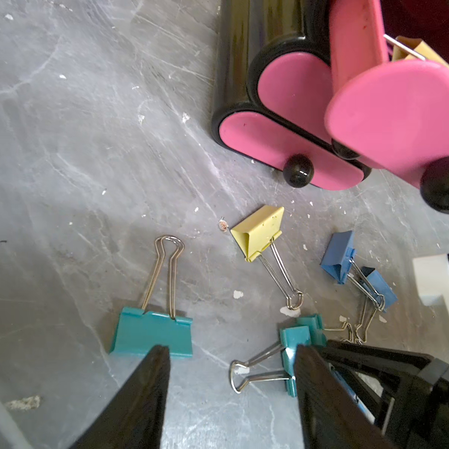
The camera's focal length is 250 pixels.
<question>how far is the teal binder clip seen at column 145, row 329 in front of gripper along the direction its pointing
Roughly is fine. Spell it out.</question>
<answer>five centimetres</answer>
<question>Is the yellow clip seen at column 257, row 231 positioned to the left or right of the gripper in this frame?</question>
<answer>right</answer>
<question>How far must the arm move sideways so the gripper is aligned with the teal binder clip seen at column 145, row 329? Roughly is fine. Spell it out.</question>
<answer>five centimetres left</answer>
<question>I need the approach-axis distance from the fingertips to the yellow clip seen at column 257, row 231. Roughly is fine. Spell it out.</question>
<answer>fourteen centimetres</answer>
